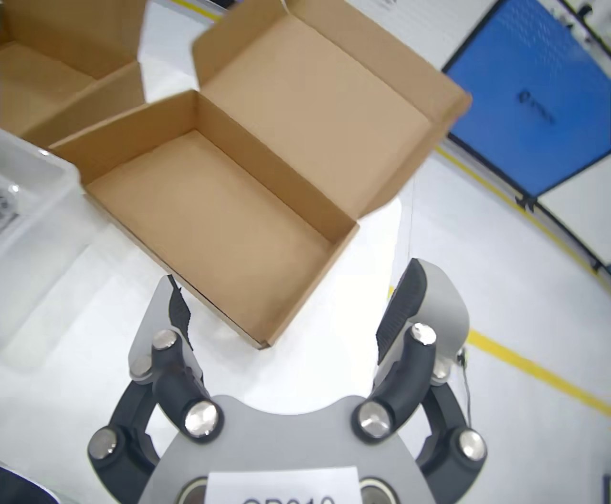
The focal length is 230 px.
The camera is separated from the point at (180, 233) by 11.4 in.
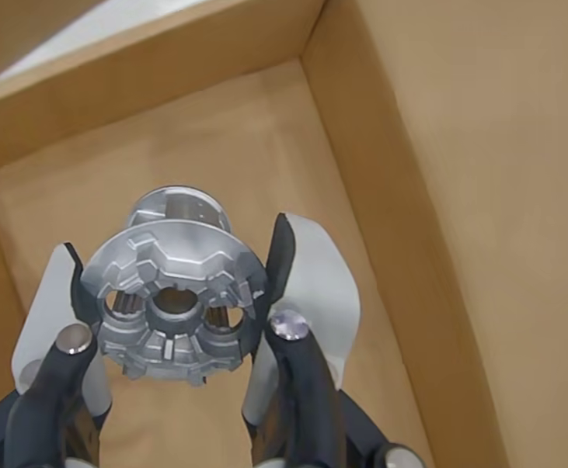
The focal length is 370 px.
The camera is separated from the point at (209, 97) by 8.1 in.
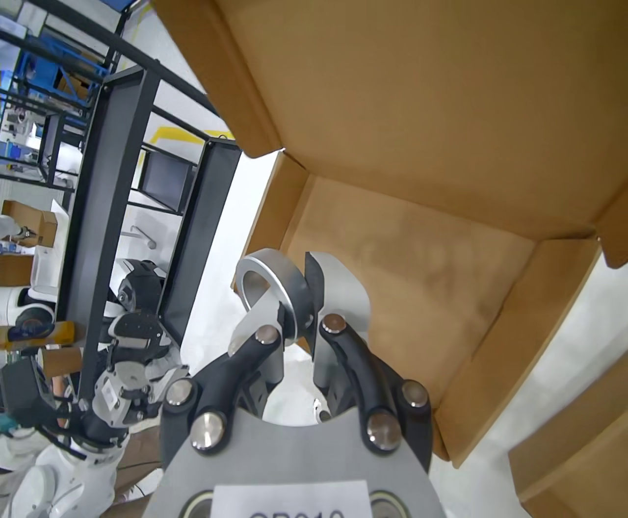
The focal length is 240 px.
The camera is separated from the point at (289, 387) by 14.6 in.
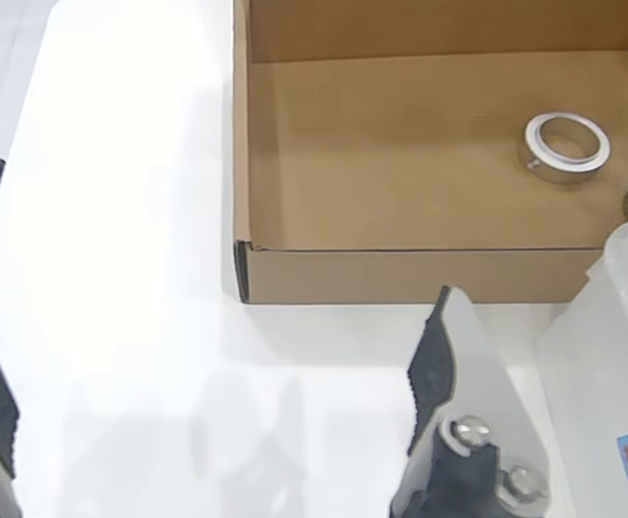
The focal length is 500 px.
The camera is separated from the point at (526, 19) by 15.5 in.
